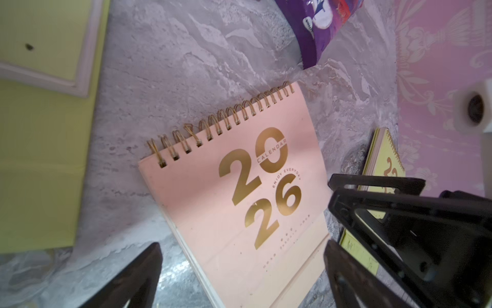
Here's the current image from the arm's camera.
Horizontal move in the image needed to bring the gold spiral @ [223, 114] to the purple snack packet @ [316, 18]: right.
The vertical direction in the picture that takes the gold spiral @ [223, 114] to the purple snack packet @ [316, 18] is up.
